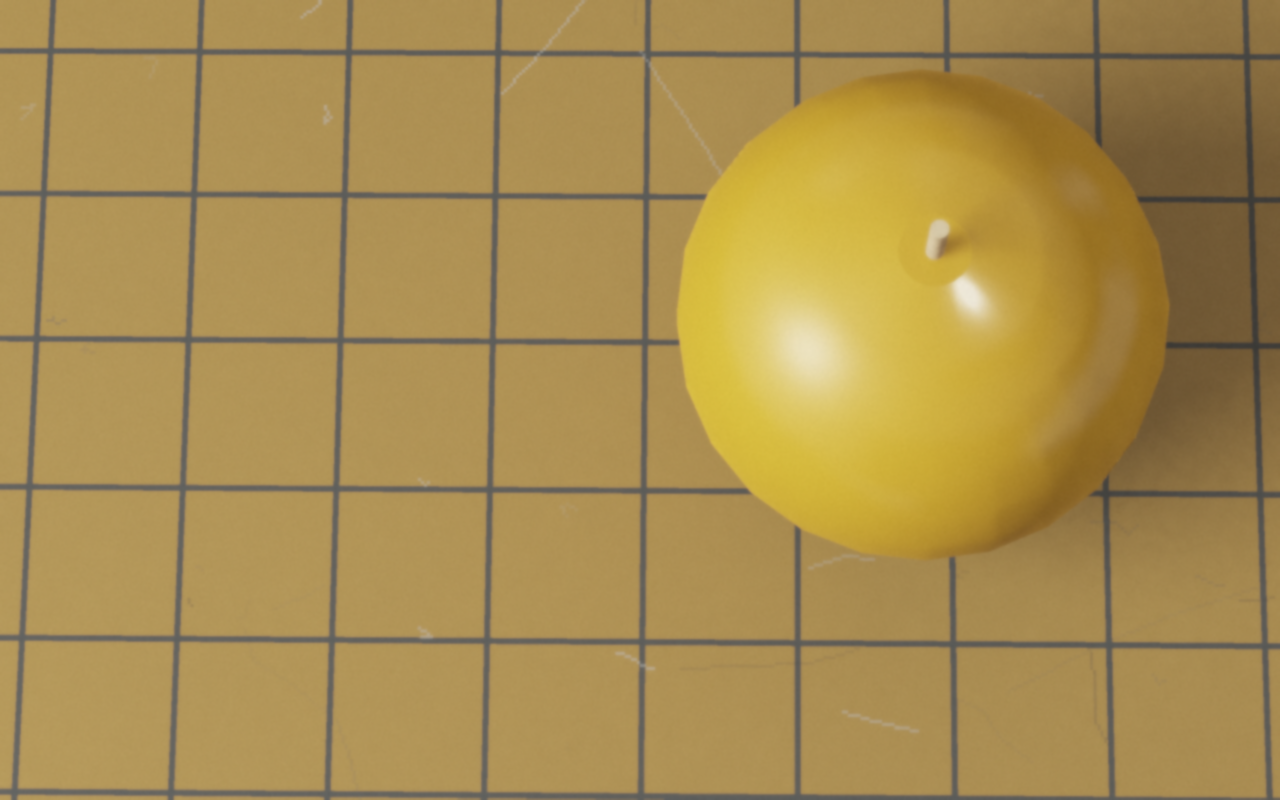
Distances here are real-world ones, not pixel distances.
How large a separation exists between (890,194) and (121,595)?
0.444ft

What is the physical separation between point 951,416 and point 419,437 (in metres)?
0.097

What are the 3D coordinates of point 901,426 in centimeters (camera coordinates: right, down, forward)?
(3.5, 0.4, 53.9)

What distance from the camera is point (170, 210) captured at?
1.994ft

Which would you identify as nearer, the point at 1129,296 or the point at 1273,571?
the point at 1129,296

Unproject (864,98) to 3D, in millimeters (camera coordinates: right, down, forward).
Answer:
(31, -42, 554)

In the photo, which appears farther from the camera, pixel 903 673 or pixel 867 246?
pixel 903 673

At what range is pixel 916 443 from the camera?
540 mm

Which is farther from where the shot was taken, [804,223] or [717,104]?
[717,104]

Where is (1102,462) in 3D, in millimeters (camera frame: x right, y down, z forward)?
(64, 9, 555)

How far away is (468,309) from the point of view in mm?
603

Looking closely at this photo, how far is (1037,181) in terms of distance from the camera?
54.4 centimetres

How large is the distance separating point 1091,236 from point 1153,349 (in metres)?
0.021

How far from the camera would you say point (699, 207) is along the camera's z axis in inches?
23.89

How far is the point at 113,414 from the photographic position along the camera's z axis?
1.968 ft

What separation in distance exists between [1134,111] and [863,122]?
0.250 ft

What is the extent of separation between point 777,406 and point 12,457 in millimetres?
125

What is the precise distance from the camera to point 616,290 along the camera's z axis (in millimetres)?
604

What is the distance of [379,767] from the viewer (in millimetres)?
586

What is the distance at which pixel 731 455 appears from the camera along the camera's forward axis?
22.09 inches
